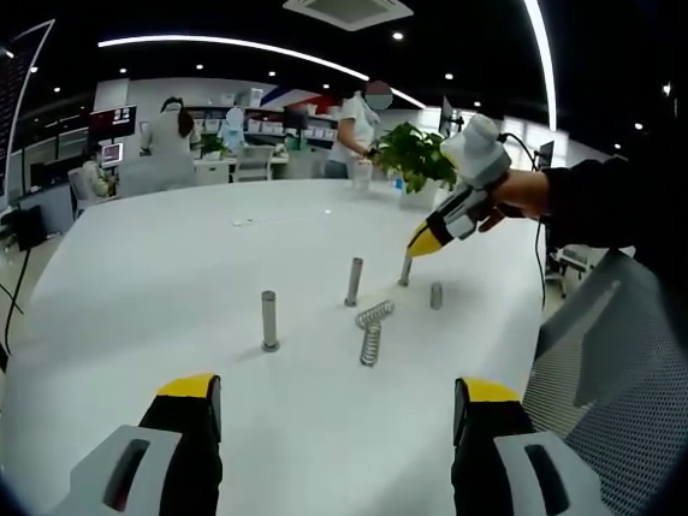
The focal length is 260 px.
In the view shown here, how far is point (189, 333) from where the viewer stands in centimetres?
21.2

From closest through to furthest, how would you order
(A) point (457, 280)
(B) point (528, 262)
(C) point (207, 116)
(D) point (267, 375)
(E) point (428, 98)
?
(D) point (267, 375) < (A) point (457, 280) < (B) point (528, 262) < (C) point (207, 116) < (E) point (428, 98)

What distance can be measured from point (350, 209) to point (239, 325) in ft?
1.94

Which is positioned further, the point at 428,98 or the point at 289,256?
the point at 428,98

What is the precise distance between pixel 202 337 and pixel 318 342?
0.380 ft

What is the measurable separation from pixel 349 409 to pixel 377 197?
962 mm

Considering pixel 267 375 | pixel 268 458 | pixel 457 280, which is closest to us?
pixel 268 458

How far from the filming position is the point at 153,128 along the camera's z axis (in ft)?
5.44

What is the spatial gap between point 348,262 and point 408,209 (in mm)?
569

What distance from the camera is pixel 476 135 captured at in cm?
23.1

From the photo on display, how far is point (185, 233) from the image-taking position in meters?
0.45

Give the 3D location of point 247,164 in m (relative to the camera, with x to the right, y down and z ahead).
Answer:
(-1.179, -1.149, 2.802)

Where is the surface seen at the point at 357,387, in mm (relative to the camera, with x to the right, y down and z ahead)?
(11, 107, 191)

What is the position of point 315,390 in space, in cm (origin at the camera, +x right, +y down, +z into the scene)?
(-2.3, 10.6, 18.3)

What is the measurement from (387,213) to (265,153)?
2.66 meters

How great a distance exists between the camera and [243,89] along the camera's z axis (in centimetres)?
453.4

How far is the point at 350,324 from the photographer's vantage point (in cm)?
26.9

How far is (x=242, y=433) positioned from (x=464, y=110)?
20.423ft

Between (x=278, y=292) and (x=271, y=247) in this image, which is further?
(x=271, y=247)

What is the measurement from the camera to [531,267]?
517 mm

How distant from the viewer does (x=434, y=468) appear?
12.2cm

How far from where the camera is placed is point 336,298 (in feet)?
1.02

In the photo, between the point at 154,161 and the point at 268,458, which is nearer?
the point at 268,458
